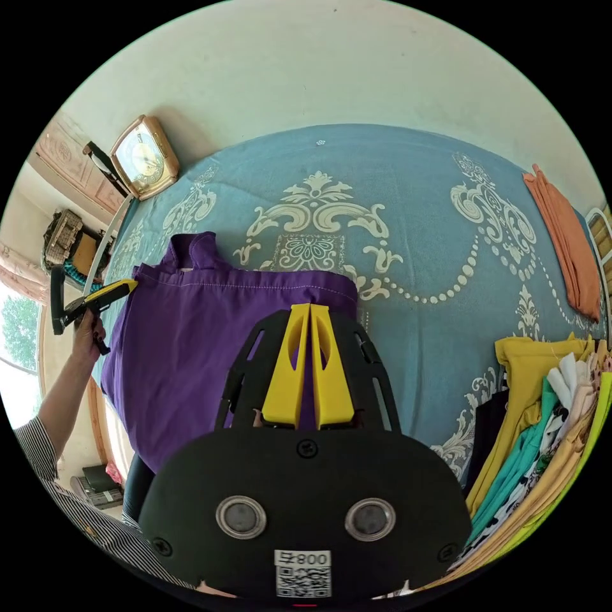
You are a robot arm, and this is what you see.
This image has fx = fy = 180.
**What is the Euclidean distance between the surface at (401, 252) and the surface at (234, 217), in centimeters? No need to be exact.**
About 33 cm.

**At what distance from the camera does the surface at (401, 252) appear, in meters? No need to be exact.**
About 0.23 m.

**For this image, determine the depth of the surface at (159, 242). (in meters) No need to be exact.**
About 0.41 m.

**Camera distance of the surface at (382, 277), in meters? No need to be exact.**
About 0.23 m.

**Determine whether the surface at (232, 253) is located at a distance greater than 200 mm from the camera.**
Yes.

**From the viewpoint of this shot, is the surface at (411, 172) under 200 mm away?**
No.

